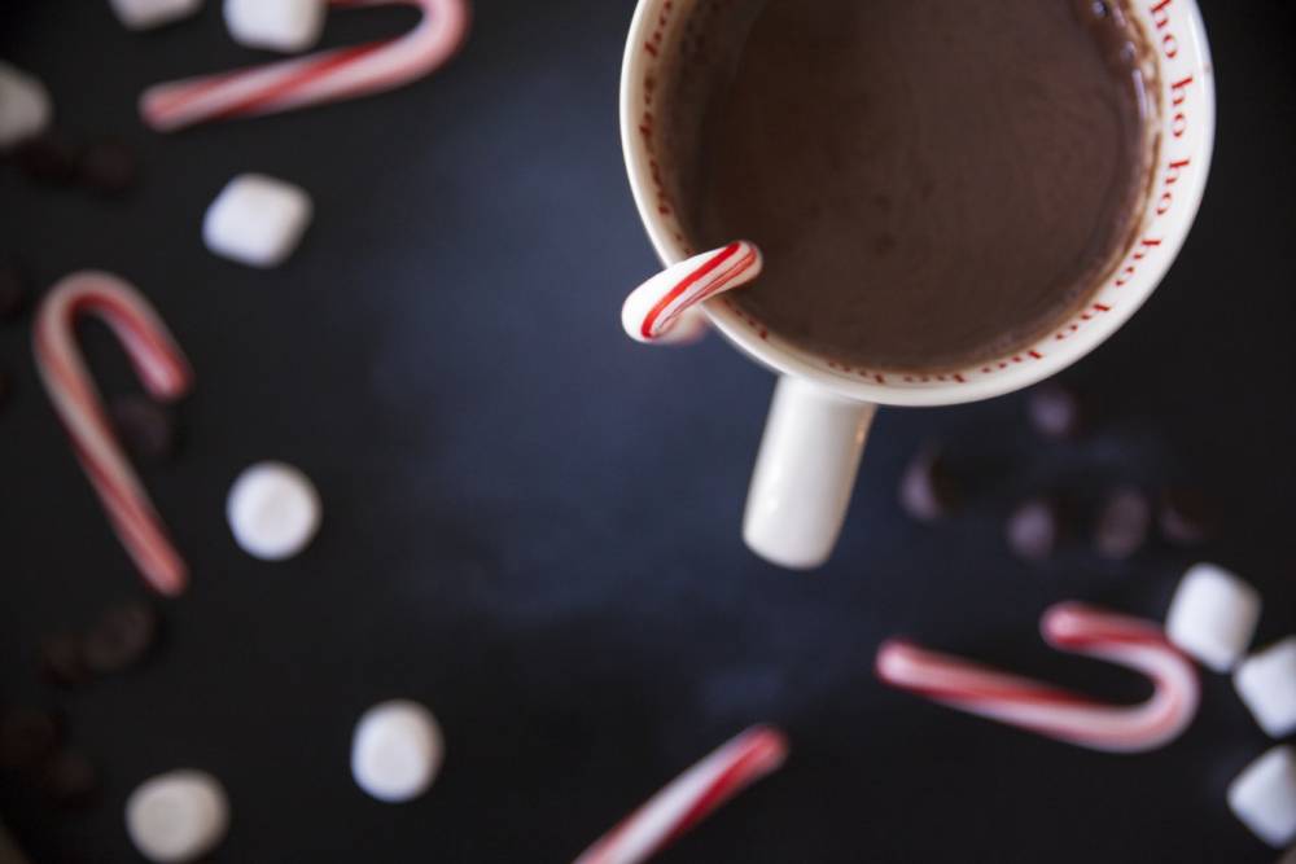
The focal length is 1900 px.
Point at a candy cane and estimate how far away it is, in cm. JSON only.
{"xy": [92, 416], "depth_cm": 35.3}
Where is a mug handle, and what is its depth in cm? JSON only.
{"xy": [805, 474], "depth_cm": 31.2}
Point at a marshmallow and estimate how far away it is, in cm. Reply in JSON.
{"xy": [257, 220], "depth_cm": 35.3}
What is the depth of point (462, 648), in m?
0.353
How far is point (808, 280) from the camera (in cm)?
30.0
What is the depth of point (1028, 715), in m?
0.349
